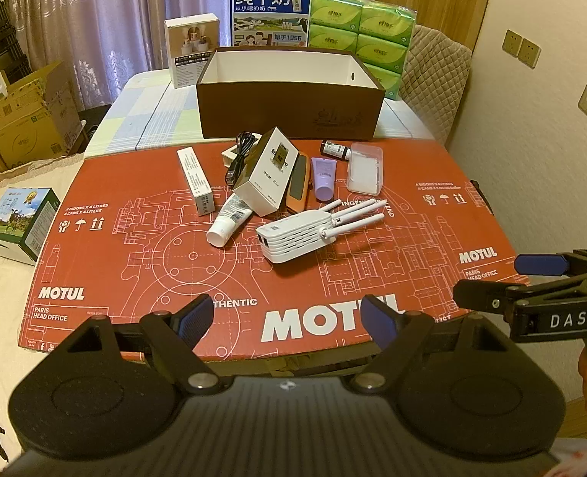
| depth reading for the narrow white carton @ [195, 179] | 39.1 cm |
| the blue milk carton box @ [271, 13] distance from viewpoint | 59.8 cm |
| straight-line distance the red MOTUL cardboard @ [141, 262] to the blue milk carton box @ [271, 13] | 70.7 cm |
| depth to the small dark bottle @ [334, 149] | 49.3 cm |
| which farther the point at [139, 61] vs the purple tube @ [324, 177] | the point at [139, 61] |
